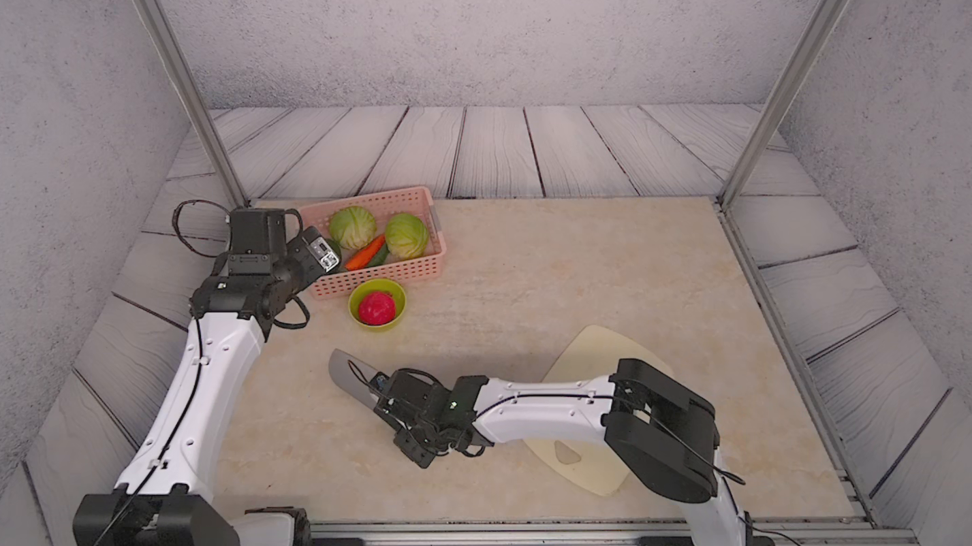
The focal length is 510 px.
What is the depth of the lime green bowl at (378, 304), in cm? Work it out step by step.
True size ≈ 11.7 cm
Opposite edges: (347, 304), (408, 304)
Size in the image = 408 − 347 = 61 px
Distance = focal length × true size ÷ size in the image = 510 × 11.7 ÷ 61 = 97.8 cm
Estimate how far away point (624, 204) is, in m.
1.238
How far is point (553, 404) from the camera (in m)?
0.548
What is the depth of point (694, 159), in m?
1.190
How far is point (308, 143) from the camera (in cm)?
114.8
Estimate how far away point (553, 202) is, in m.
1.245
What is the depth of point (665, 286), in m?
1.077
